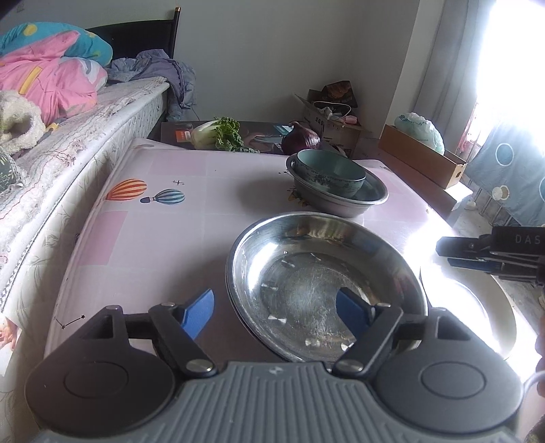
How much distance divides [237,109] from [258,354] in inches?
73.45

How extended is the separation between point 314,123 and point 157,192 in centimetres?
163.3

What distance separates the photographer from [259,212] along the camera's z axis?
1.144 feet

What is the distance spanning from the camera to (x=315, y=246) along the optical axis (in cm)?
29.8

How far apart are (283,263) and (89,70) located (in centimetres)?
97.1

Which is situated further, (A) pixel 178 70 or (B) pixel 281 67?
(B) pixel 281 67

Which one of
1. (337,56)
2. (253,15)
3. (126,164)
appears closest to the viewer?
(126,164)

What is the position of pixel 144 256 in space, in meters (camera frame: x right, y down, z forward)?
(-0.140, 0.025, 0.248)

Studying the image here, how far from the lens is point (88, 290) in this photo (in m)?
0.20

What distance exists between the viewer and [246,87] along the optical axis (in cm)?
163.5

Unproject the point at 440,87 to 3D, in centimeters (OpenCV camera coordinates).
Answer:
(105.1, -92.8, 116.2)

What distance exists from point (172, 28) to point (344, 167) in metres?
1.67

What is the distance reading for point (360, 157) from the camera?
47.00 inches

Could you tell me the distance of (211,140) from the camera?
0.55m

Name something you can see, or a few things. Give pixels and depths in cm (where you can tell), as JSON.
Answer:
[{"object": "shallow steel plate", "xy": [324, 282], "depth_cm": 26.7}, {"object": "bed", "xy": [67, 143], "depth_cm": 32.9}, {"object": "teal bowl", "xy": [330, 172]}, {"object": "purple onion", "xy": [301, 137], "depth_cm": 60.6}, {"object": "pink table", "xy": [163, 232], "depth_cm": 28.2}, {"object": "steel basin", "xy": [371, 197]}]

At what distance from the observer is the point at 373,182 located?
1.328 feet

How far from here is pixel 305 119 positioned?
1.84 meters

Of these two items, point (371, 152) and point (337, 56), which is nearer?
point (371, 152)
